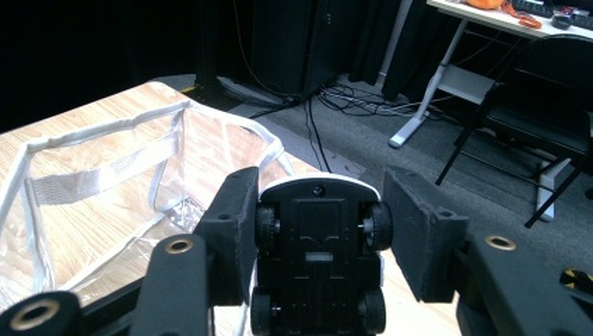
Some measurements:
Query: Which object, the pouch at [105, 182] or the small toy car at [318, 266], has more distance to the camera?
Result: The more distant is the pouch.
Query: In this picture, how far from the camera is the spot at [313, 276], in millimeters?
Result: 93 millimeters, roughly.
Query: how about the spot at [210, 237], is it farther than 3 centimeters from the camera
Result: yes
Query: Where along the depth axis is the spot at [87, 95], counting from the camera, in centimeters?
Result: It's about 118.5 centimeters away.
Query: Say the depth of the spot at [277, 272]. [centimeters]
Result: Close to 9.4 centimeters.
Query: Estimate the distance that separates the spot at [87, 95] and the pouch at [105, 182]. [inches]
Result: 44.5 inches or so.
